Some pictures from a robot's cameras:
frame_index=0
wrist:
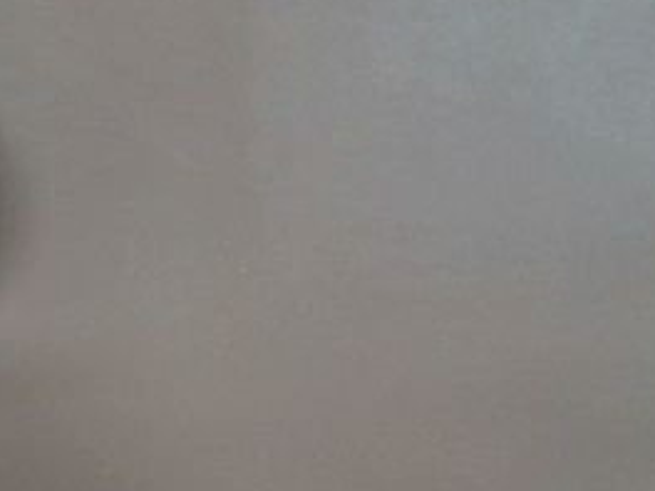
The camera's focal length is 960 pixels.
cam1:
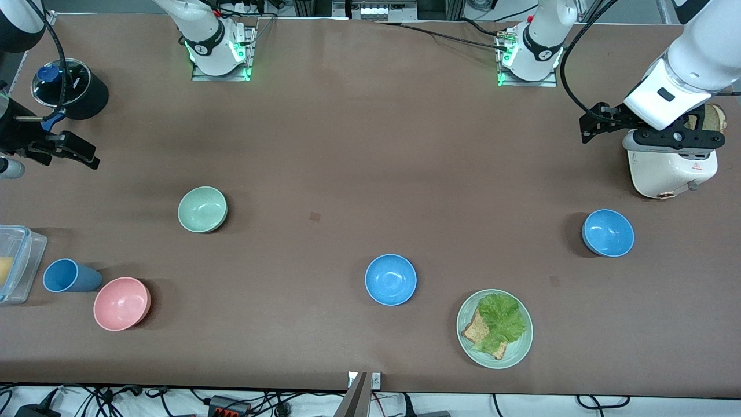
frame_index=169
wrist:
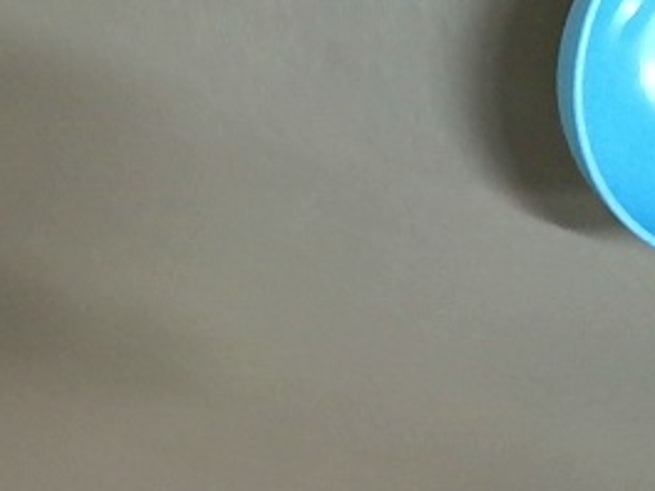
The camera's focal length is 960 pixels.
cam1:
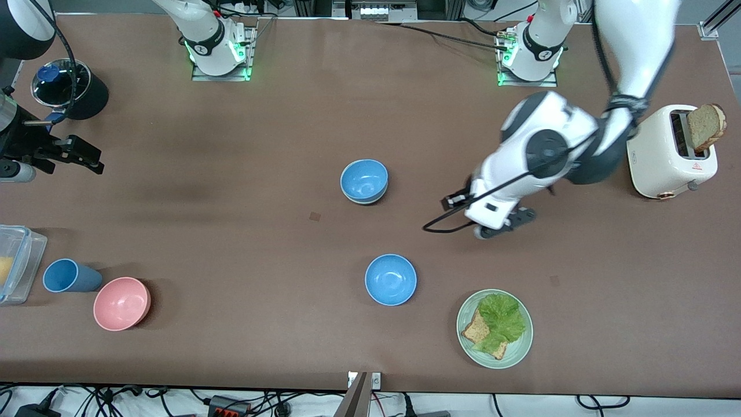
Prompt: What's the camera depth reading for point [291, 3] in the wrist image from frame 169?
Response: 349 mm

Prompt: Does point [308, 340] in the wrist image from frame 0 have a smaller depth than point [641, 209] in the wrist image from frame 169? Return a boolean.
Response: false

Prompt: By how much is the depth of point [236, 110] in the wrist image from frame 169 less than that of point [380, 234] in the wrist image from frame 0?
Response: 207 mm

